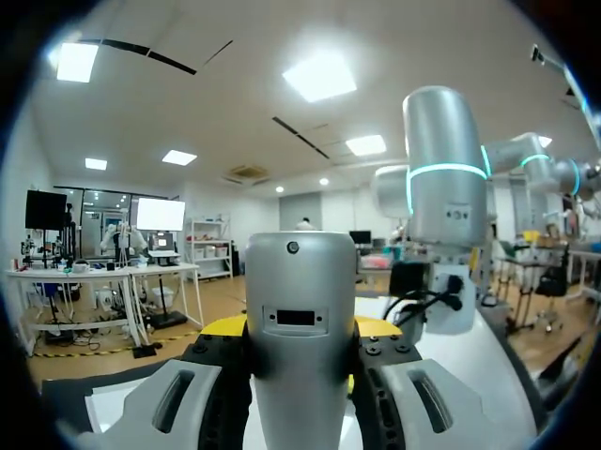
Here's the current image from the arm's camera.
- For this image, determine the depth of the spot at pixel (x=177, y=144). [metres] A rough figure will do. Leave out the unit.
= 2.6
- How distant is the spot at pixel (x=323, y=116) from the spot at pixel (x=424, y=233)? [metres] A rough figure will do. Leave out the unit.
= 2.7
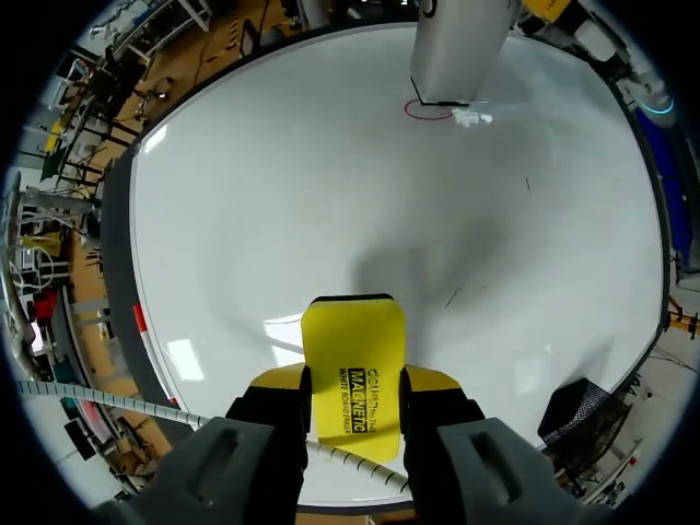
- For this image, determine the depth of the yellow eraser at (x=352, y=366). [metres] A rough figure will do. Leave out the unit.
= 0.1
- How distant is the yellow eraser at (x=352, y=366) from the spot at pixel (x=315, y=293)? [metres] A rough figure will do. Leave out the unit.
= 0.1
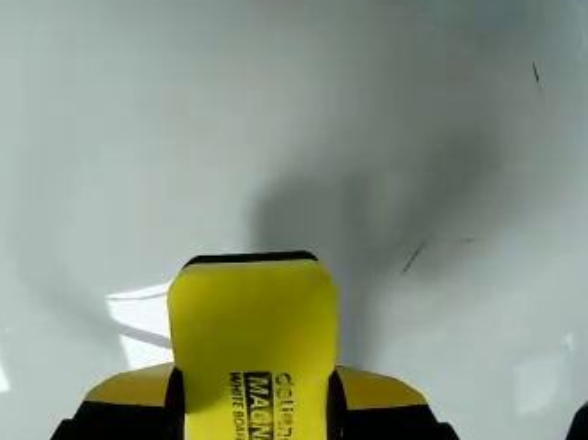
- For this image, determine the depth of the yellow eraser at (x=251, y=343). [metres] A rough figure will do. Leave out the unit.
= 0.1
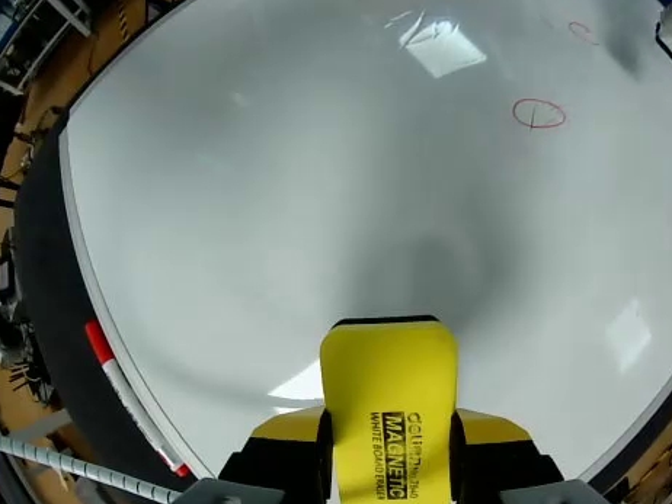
- For this image, determine the depth of the yellow eraser at (x=390, y=426). [metres] A rough figure will do. Leave out the unit.
= 0.1
